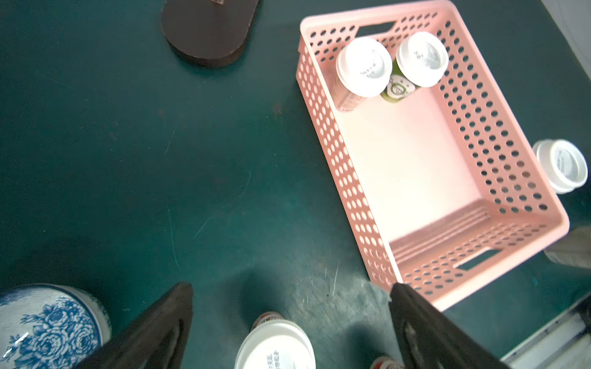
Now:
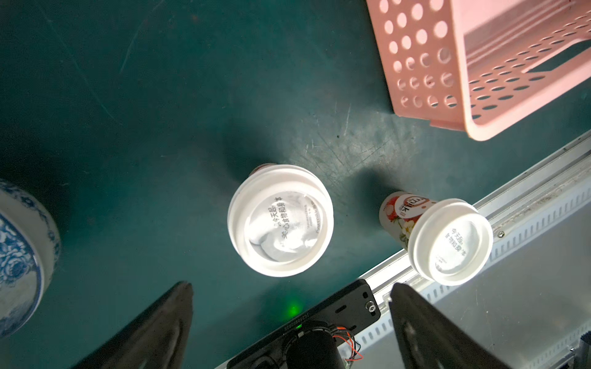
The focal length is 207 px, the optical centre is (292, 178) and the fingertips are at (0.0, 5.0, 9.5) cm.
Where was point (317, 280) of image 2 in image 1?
out of view
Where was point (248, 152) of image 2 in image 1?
[258, 300]
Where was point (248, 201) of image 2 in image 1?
[253, 348]
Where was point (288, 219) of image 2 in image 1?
[280, 367]
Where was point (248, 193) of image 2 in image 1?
[255, 341]
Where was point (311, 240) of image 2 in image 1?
out of view
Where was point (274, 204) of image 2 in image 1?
[271, 354]
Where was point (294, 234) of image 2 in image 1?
out of view
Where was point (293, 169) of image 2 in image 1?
[288, 326]
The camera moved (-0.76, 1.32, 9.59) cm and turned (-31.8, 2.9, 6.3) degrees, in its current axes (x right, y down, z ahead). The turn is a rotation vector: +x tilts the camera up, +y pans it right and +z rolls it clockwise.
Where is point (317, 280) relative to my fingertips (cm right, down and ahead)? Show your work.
Match in image 1: out of view, so can't triangulate
Depth ~ 24.6 cm
Right of the camera ~ 3.0 cm
Down from the camera ~ 11.4 cm
From the fingertips = (right, down, depth) - fingertips = (3.0, 11.4, 24.6) - (0.0, 5.0, 9.5) = (3.0, 6.4, 15.1) cm
Is that point where the fingertips would close? no
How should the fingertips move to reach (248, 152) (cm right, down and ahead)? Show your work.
Match in image 1: (258, 300)
Lens distortion: small, but non-square pixels can throw off triangulation
Depth ~ 18.7 cm
Right of the camera ~ -3.9 cm
Down from the camera ~ -2.2 cm
From the fingertips = (right, down, depth) - fingertips = (-3.9, -2.2, 18.7) - (0.0, 5.0, 9.5) = (-3.9, -7.2, 9.2) cm
Is that point where the fingertips would close? no
